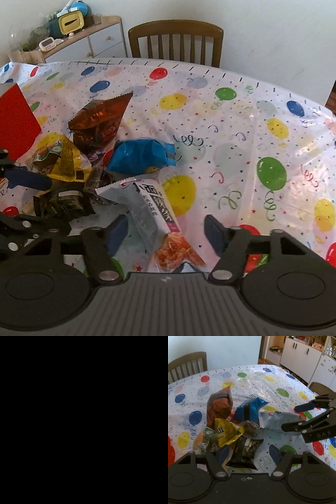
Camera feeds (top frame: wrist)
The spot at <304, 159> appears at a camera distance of 22 cm.
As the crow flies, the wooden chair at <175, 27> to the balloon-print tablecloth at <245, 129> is 75 cm.
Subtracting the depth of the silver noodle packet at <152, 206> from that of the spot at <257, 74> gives 74 cm.
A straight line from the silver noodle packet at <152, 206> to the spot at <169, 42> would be 92 cm long.
